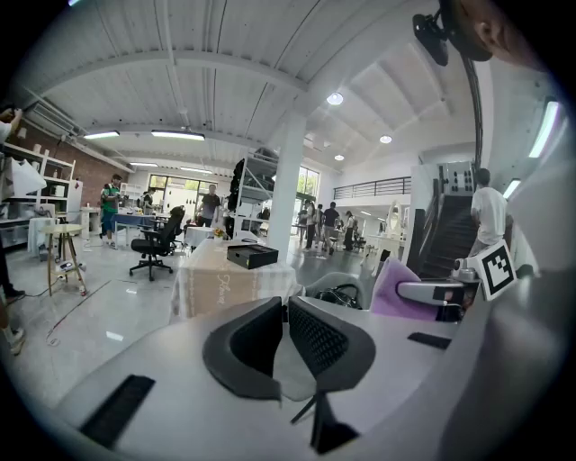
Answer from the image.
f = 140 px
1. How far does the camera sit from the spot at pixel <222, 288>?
roughly 23.7 inches
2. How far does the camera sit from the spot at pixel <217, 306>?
roughly 23.2 inches
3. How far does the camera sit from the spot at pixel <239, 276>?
roughly 25.1 inches
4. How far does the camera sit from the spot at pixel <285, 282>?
roughly 29.4 inches
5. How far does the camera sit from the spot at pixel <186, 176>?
roughly 165.0 inches
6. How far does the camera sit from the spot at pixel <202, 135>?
roughly 84.8 inches
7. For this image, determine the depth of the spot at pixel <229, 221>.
roughly 72.9 inches
